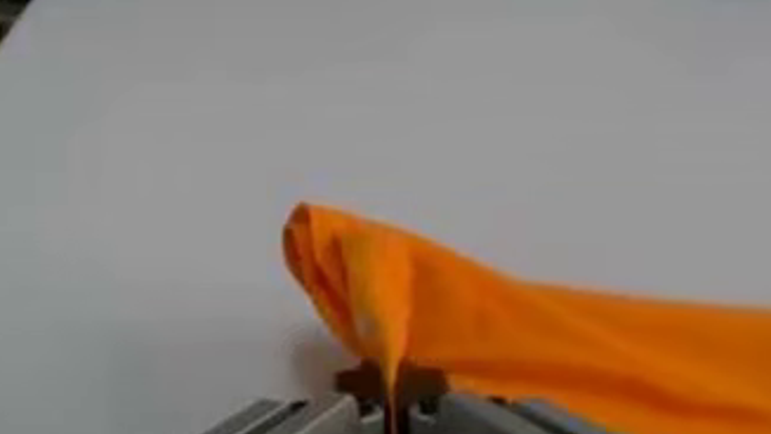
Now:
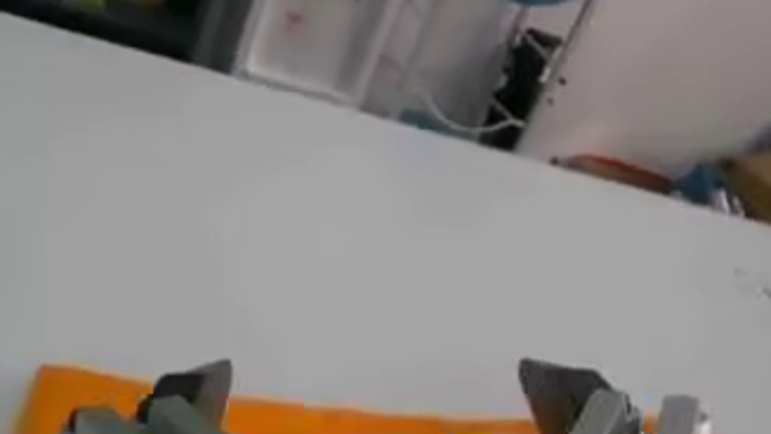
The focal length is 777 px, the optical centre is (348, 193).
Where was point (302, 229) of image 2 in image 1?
[739, 110]
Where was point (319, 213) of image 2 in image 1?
[743, 91]
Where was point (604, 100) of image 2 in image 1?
out of view
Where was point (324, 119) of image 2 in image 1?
out of view
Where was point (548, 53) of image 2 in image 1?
out of view
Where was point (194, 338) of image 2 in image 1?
[707, 228]
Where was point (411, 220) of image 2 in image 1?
out of view
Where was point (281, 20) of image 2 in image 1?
out of view
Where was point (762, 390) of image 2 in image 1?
out of view
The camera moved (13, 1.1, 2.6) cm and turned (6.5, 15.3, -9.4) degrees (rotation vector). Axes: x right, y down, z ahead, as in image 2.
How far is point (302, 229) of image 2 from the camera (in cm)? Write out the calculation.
Match in image 1: (739, 110)
Lens distortion: small
Without the rotation = (739, 110) rotated by (-6.5, -15.3, 9.4) degrees = (506, 245)
Disparity in x = 506 - 302 = 204 px
Pixels from centre = 506 - 348 = 158 px
Depth = (focal length · move right - pixels from centre · move ahead) / disparity = (777 · 13 - 158 · 2.6) / 204 = (10101 - 410.8) / 204 = 9690.2 / 204 = 47.5 cm
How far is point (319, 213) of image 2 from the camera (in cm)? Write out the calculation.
Match in image 1: (743, 91)
Lens distortion: small
Without the rotation = (743, 91) rotated by (-6.5, -15.3, 9.4) degrees = (511, 229)
Disparity in x = 511 - 319 = 192 px
Pixels from centre = 511 - 348 = 163 px
Depth = (focal length · move right - pixels from centre · move ahead) / disparity = (777 · 13 - 163 · 2.6) / 192 = (10101 - 423.8) / 192 = 9677.2 / 192 = 50.4 cm
